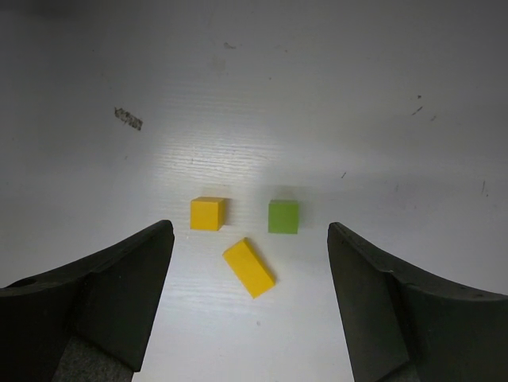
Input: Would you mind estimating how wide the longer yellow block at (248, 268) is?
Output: about 2.8 centimetres
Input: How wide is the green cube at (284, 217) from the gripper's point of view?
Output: about 2.5 centimetres
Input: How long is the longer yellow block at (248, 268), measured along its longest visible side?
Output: about 5.1 centimetres
